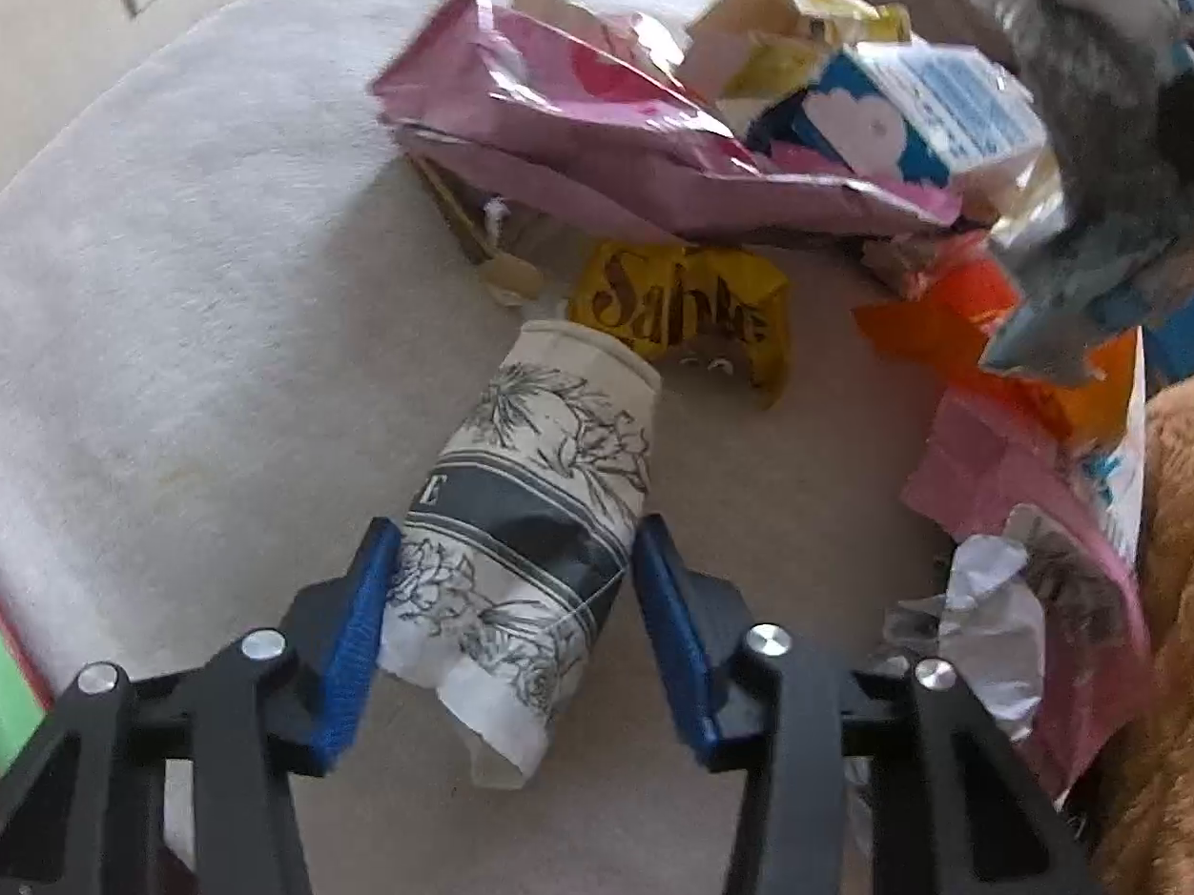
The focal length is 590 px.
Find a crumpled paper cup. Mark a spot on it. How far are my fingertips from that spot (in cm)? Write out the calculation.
Where the fingertips would meet: at (517, 538), depth ≈ 13.1 cm
Crumpled paper cup: at (532, 529), depth ≈ 10.5 cm
Forward = object depth - fingertip depth = 10.5 - 13.1 = -2.6 cm
Right of the fingertips ≈ 0.3 cm
Down from the fingertips ≈ -0.9 cm
Total distance = √(forward² + right² + down²) = √((-2.6)² + 0.3² + (-0.9)²) = 2.8 cm
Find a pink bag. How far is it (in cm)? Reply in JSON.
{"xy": [618, 136], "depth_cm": 11.6}
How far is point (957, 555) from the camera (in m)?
0.110
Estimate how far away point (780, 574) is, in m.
0.147
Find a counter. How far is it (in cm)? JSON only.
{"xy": [140, 310], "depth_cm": 16.7}
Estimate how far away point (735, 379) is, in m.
0.169
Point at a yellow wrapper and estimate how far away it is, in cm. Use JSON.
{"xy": [685, 310], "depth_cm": 14.9}
